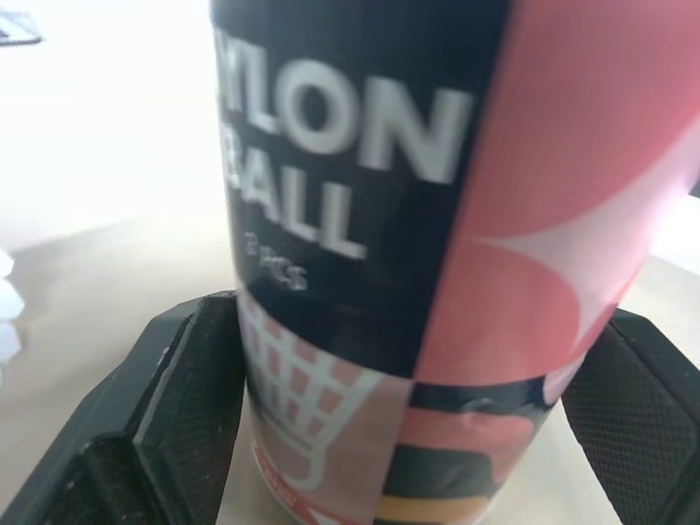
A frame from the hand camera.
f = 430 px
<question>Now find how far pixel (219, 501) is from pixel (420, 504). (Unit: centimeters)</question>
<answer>Roughly 3.3 cm.</answer>
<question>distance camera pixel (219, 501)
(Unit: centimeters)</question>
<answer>Roughly 7.0 cm.</answer>
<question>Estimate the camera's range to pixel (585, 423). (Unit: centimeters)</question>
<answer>Roughly 7.7 cm.</answer>
